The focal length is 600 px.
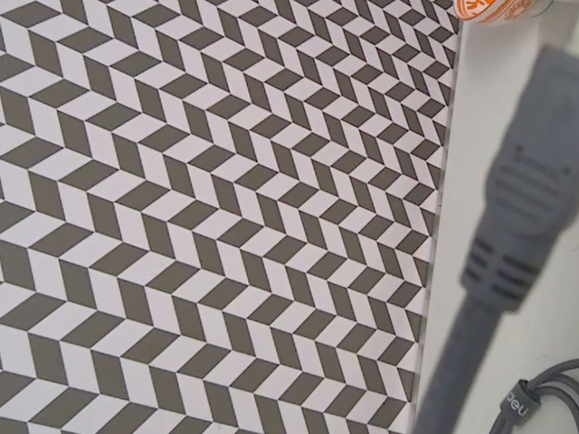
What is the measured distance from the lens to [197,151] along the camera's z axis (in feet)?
1.593

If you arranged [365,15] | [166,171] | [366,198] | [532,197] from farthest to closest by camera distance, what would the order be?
[365,15] > [366,198] > [166,171] > [532,197]

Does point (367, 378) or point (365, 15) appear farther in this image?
point (365, 15)

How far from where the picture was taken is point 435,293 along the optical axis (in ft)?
1.643

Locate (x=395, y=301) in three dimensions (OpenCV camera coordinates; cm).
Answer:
(9.5, 6.8, 51.4)

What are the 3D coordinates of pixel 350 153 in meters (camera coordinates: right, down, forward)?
(0.060, -0.053, 0.537)

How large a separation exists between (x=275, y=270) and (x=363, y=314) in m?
0.082

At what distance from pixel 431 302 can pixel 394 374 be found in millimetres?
64

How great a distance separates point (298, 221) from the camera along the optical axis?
0.502m

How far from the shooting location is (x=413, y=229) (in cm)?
54.0

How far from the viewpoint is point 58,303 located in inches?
16.65

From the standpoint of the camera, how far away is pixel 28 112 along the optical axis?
447mm

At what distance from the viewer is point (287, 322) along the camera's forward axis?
0.476 m

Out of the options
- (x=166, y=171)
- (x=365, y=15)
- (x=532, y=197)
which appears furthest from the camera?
(x=365, y=15)

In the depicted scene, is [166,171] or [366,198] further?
[366,198]

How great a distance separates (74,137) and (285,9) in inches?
8.65

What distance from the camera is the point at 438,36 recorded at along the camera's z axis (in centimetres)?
61.6

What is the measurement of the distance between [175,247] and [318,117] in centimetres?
16.8

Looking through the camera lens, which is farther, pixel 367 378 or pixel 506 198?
pixel 367 378

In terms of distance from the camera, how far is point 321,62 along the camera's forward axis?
0.552 m

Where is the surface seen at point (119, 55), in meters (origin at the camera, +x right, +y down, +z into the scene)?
(-0.127, -0.118, 0.482)

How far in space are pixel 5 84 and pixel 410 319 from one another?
352 millimetres

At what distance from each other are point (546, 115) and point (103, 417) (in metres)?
0.398
